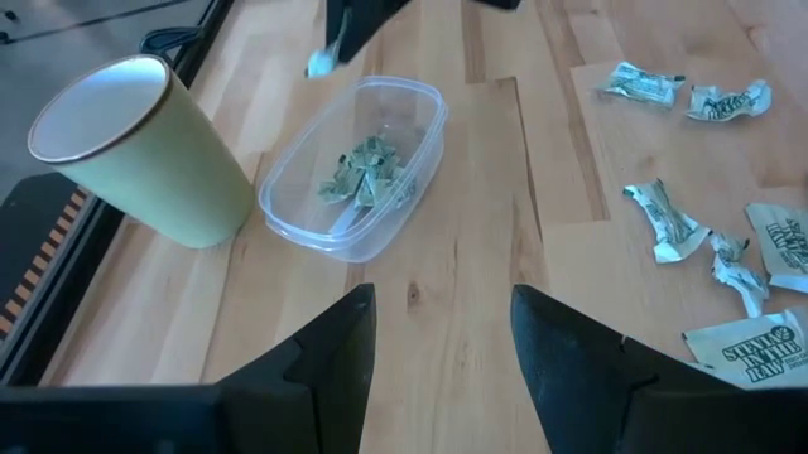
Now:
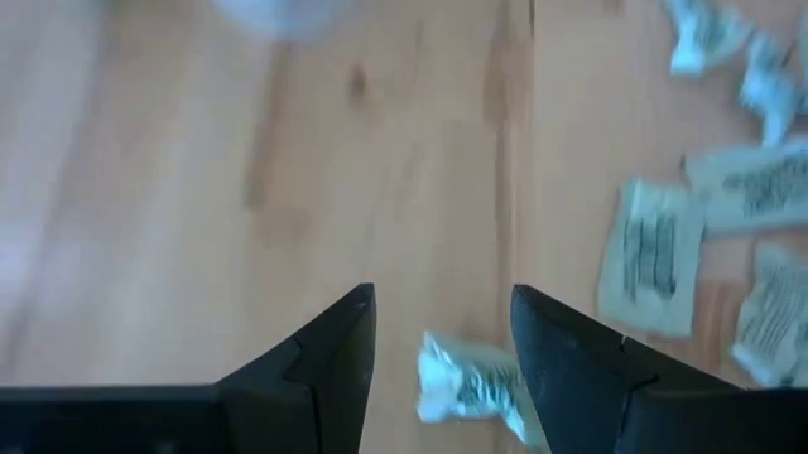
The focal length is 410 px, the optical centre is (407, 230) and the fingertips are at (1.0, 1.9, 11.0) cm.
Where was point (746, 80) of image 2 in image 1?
[716, 265]
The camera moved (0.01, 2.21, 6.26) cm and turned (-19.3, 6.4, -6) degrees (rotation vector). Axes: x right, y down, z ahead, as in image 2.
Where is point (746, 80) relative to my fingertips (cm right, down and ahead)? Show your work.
Same point in image 1: (716, 265)
Lens distortion: small
With the camera's turn undone = (716, 265) rotated by (19.3, -6.4, 6) degrees = (655, 156)
Disparity in x = 655 - 746 = -91 px
Pixels from centre = 655 - 407 = 248 px
Depth = (focal length * move right - pixels from centre * move ahead) / disparity = (410 * 0.01 - 248 * 6.26) / (-91) = (4.1 - 1552.48) / (-91) = -1548.38 / (-91) = 17.0 cm
Right of the camera ~ 14.3 cm
Down from the camera ~ -6.3 cm
Offset = (right, down, depth) - fingertips = (14.3, -6.3, 17.0) - (1.0, 1.9, 11.0) = (13.3, -8.2, 6.0) cm
Is that point where the fingertips would close? no
